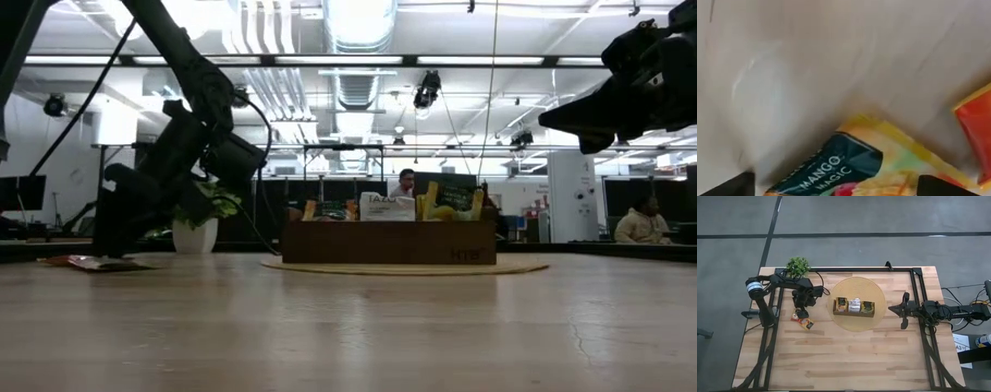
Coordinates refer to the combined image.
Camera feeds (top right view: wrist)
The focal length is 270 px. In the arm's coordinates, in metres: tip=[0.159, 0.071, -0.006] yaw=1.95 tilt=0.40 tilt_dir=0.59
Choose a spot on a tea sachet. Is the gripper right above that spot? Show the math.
Tea sachet: at (849, 186)
Where the gripper would land: (837, 182)
Offset right in the picture ≈ 0.005 m
Offset up in the picture ≈ -0.004 m
Picture right, in the arm's axes = (cos(yaw), sin(yaw)) = (cos(1.95), sin(1.95)) = (-0.370, 0.929)
Picture up, in the arm's axes = (-sin(yaw), cos(yaw)) = (-0.929, -0.370)
Move = offset right * picture right + offset up * picture up = 0.005 * (-0.370, 0.929) + (-0.004) * (-0.929, -0.370) = (0.002, 0.006) m
Target = tip + move = (0.159, 0.071) + (0.002, 0.006) = (0.161, 0.077) m
Distance to move = sqrt(0.002^2 + 0.006^2) = 0.006 m
Lined up (within 0.02 m)? 0.006 < 0.02, so yes
